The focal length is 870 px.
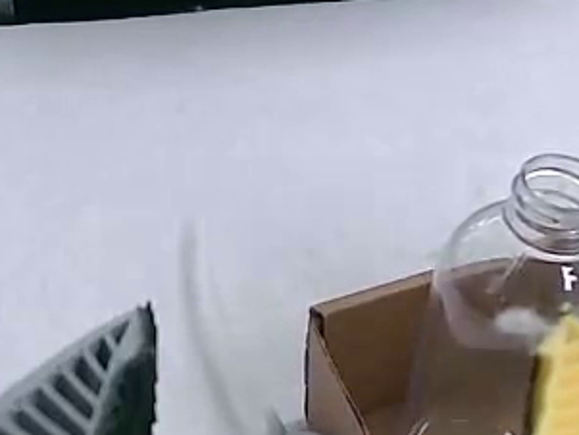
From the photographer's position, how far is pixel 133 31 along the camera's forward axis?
0.459m

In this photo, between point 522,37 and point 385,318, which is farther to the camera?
point 522,37

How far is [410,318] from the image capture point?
27.3cm

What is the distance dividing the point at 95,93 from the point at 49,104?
2.3cm

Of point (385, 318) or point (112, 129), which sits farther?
point (112, 129)

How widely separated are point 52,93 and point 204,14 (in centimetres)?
9.9

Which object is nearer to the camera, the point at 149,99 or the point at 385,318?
the point at 385,318

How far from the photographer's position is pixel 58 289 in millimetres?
333

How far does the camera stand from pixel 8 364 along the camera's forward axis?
1.012ft

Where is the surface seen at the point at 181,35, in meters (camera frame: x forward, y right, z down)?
(0.456, -0.057, -0.097)

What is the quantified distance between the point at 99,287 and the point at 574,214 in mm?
194

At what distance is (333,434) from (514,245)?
8.4 cm

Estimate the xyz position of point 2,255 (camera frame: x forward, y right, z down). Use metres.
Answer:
(0.345, -0.116, 0.015)

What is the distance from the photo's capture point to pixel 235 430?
11.25 inches

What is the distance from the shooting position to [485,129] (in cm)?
39.6

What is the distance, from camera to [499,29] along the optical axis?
0.451m

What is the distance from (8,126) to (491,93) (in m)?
0.230

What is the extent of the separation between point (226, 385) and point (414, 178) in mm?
130

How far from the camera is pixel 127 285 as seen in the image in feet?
1.091

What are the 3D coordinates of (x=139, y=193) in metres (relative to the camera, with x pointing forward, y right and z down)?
(0.370, -0.065, -0.010)

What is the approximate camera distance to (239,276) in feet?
1.092
